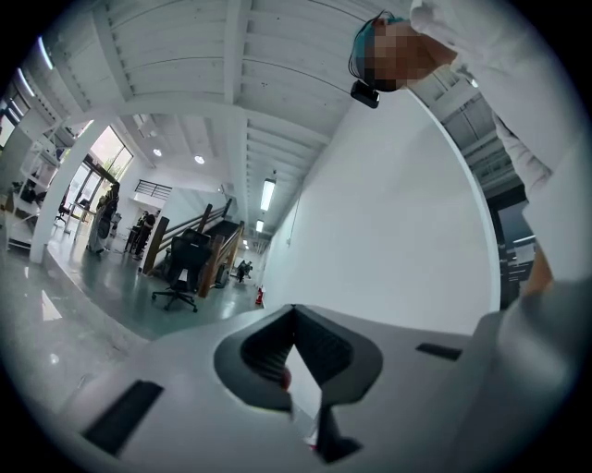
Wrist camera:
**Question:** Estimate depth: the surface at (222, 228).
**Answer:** 4708mm

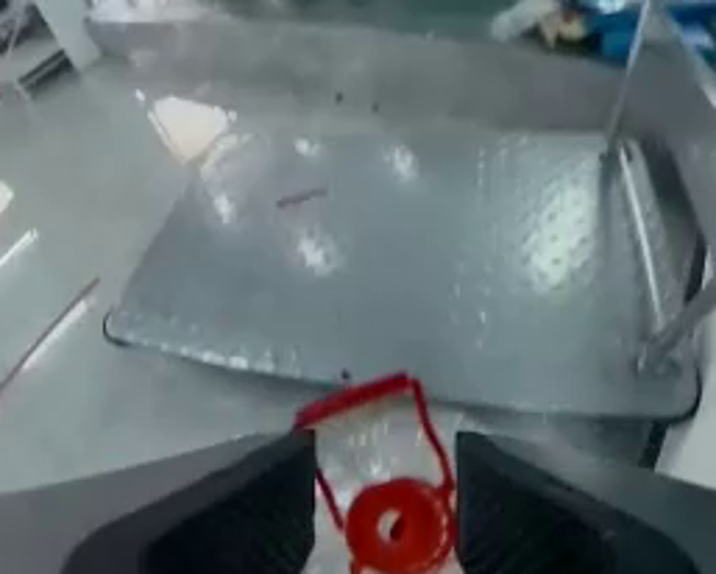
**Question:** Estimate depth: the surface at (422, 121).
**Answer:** 1297mm

